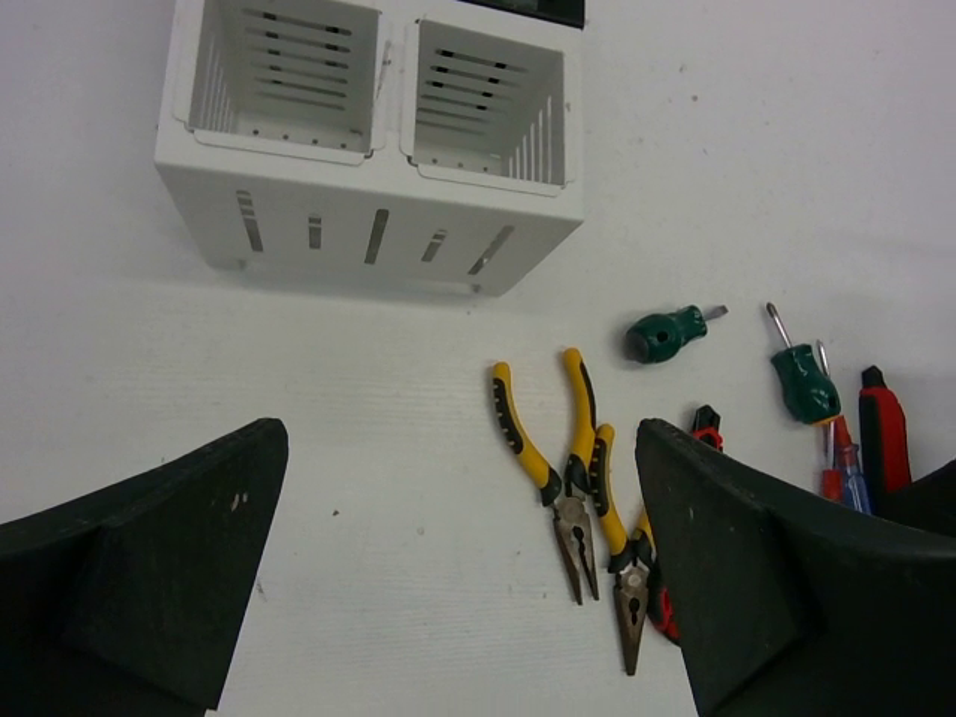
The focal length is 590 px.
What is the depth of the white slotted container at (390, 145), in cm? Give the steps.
True size ≈ 18.2 cm
Edge pixels: (160, 124), (581, 154)
Apparent size = √((581 − 160)² + (154 − 124)²) = 422 px
Depth = focal length × true size ÷ apparent size = 590 × 18.2 ÷ 422 = 25.4 cm
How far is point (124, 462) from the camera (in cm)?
32.0
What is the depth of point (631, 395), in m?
0.410
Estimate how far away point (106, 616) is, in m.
0.080
